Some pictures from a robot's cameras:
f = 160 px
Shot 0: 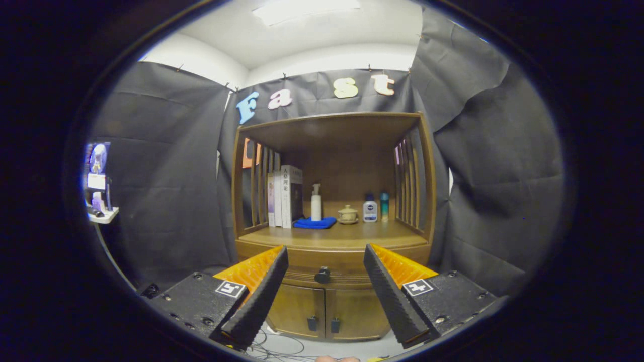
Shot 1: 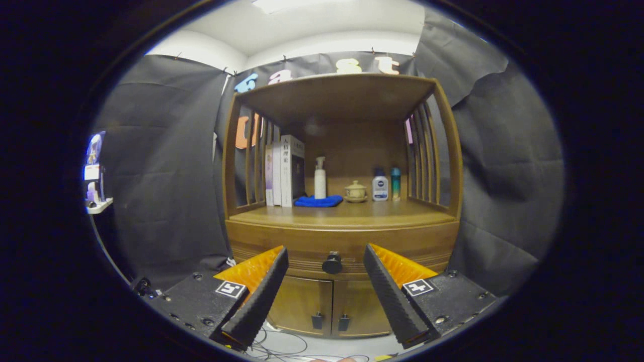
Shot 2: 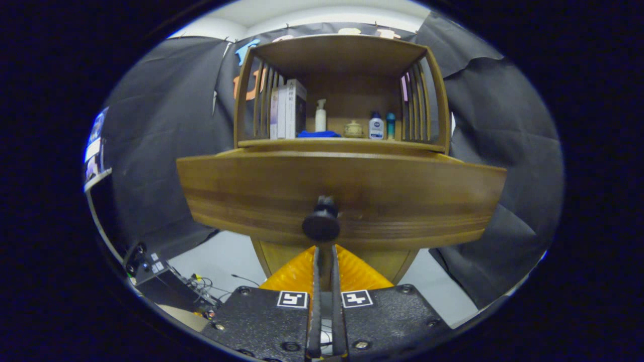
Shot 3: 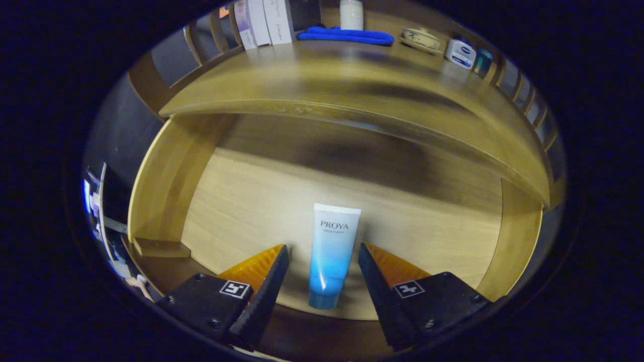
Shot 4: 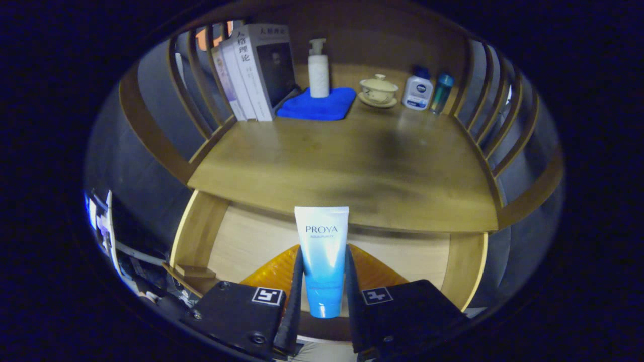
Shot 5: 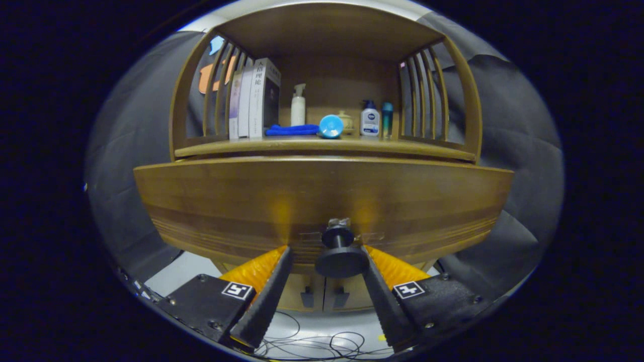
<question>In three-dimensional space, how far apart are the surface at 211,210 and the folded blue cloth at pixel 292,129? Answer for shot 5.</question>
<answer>Roughly 12.1 inches.</answer>
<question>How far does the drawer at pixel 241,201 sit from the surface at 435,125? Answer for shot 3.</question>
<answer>Roughly 7.8 inches.</answer>
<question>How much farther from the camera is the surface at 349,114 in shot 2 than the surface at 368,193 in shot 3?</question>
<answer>18.4 inches.</answer>
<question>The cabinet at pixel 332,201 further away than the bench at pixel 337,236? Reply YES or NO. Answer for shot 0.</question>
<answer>YES.</answer>
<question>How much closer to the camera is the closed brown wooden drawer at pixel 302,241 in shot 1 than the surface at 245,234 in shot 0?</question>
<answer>5.8 inches.</answer>
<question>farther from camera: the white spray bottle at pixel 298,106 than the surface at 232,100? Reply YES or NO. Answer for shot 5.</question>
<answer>YES.</answer>
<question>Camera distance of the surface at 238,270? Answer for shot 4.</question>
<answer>Roughly 9.2 inches.</answer>
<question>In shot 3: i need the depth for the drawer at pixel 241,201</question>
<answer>Roughly 6.8 inches.</answer>
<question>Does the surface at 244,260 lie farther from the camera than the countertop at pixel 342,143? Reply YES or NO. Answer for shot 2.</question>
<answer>YES.</answer>
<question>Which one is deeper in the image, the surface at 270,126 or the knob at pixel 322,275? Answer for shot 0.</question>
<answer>The surface at 270,126.</answer>
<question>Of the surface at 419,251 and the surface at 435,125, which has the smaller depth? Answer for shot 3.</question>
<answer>The surface at 435,125.</answer>
